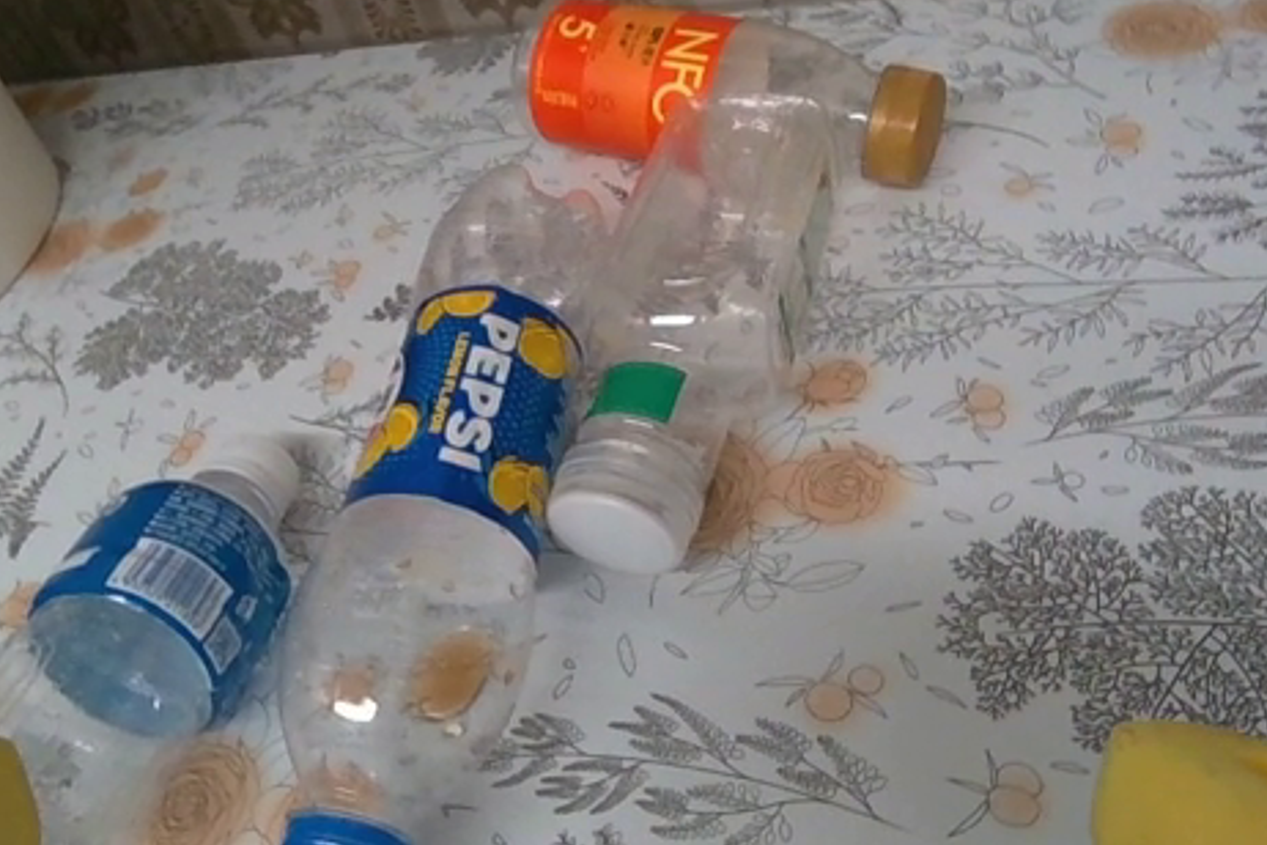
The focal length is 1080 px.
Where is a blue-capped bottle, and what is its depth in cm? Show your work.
Position in the image: (448, 511)
Edges: (335, 521), (532, 580)
Apparent size = √((532 − 335)² + (580 − 521)²) = 206 px
Actual size ≈ 5.4 cm
Distance from the camera = focal length × actual size ÷ apparent size = 1080 × 5.4 ÷ 206 = 28.3 cm
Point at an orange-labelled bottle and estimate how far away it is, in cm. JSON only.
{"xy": [637, 72], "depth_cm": 39.2}
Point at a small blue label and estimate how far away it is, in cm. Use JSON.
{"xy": [160, 599], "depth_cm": 27.9}
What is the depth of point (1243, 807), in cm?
7.5
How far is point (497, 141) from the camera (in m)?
0.48
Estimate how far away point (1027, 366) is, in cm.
32.3
